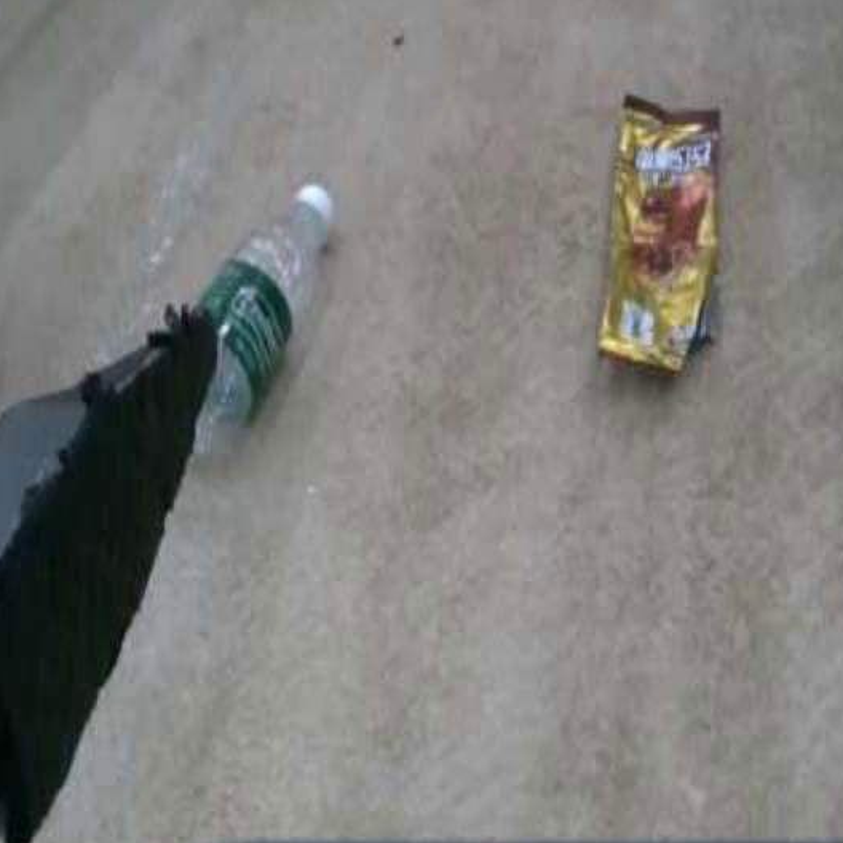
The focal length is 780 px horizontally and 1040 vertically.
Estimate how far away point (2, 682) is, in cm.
6.6
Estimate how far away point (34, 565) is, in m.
0.07
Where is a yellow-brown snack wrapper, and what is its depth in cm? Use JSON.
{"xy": [664, 240], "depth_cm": 52.5}
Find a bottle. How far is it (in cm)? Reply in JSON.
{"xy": [259, 296], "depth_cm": 50.7}
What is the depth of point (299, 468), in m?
0.49
